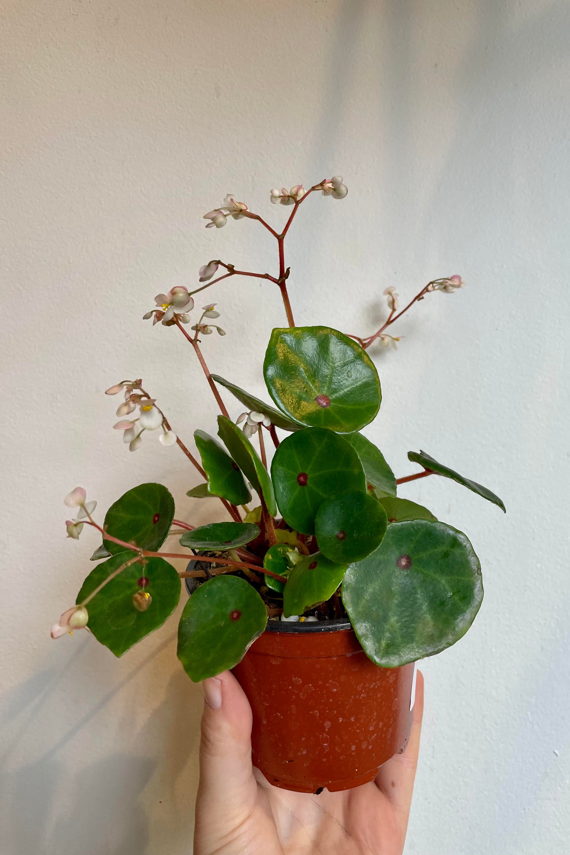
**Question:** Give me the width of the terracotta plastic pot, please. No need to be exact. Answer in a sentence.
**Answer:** The terracotta plastic pot is approximately 94 millimeters in width.

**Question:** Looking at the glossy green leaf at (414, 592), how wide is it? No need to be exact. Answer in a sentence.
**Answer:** The real-world width of the glossy green leaf at (414, 592) is close to 69 millimeters.

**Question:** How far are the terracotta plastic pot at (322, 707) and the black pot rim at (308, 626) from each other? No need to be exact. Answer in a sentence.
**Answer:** The distance from the terracotta plastic pot at (322, 707) to the black pot rim at (308, 626) is 52 millimeters.

